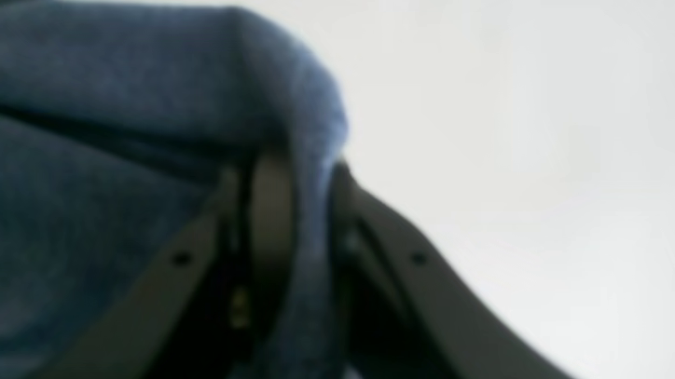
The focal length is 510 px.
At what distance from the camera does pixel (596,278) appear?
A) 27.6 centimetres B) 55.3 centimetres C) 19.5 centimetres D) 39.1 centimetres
C
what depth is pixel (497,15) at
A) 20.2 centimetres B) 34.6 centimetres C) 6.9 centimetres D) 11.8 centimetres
A
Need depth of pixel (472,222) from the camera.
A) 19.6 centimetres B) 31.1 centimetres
A
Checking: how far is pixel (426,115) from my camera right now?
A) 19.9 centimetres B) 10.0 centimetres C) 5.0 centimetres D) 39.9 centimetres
A
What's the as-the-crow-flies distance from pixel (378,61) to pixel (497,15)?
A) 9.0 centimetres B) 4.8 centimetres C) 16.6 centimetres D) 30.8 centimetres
B
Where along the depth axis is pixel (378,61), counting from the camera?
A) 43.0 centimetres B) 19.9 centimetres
B
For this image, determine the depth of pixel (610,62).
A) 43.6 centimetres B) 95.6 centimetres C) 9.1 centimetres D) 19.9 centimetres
D
